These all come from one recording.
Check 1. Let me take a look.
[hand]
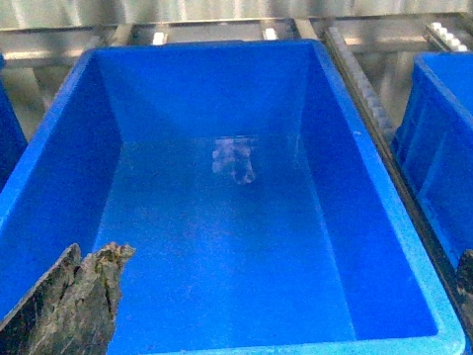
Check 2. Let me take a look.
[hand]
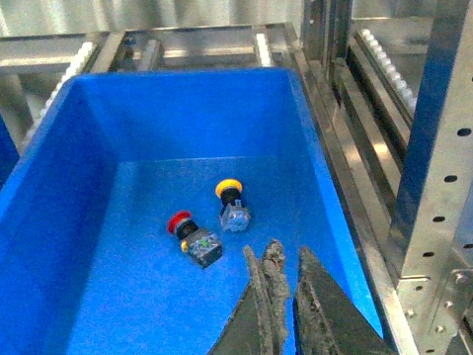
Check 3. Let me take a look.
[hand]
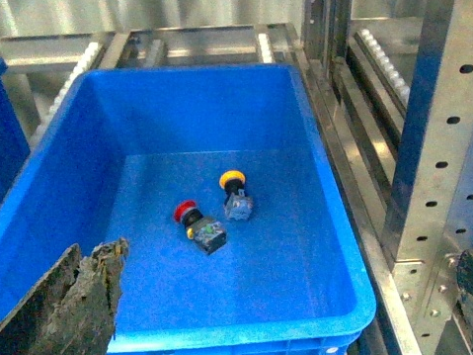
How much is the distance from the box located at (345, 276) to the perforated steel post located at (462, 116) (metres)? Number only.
0.169
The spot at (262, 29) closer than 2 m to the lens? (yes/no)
yes
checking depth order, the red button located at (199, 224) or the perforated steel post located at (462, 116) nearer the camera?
perforated steel post
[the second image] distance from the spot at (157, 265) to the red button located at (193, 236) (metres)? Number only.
0.061
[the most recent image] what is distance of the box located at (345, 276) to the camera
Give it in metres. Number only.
0.334
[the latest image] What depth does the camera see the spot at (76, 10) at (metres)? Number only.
1.061
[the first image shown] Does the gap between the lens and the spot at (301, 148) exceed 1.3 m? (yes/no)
no
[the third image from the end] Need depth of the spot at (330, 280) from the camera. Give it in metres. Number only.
0.484
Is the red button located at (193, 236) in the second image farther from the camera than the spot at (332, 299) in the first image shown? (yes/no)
yes
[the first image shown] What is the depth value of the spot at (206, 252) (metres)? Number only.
0.531
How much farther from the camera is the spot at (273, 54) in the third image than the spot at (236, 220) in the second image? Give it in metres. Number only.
0.422
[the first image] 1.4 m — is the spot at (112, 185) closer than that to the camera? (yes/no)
yes
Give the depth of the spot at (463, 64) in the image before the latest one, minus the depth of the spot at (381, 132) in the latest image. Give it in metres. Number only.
-0.516
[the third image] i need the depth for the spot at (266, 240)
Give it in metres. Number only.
0.558
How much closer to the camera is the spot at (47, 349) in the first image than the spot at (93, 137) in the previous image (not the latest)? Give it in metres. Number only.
0.567
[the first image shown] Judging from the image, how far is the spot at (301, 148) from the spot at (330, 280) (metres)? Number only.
0.272
